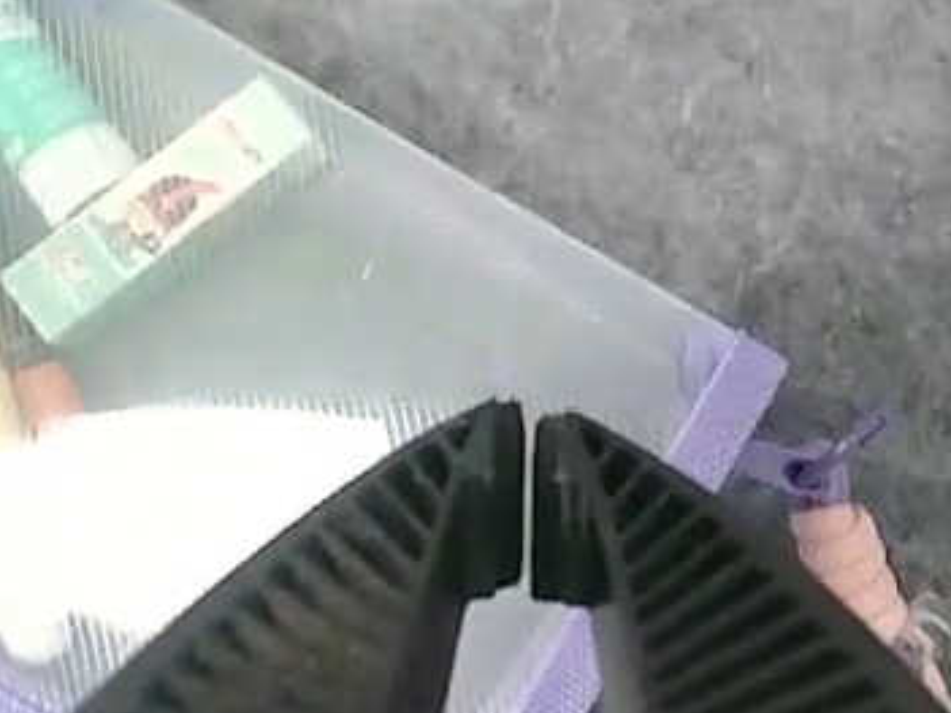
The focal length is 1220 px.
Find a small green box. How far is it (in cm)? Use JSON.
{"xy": [253, 134], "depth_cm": 24.5}
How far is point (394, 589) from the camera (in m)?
0.103
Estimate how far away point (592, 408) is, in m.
0.236
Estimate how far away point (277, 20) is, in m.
0.252
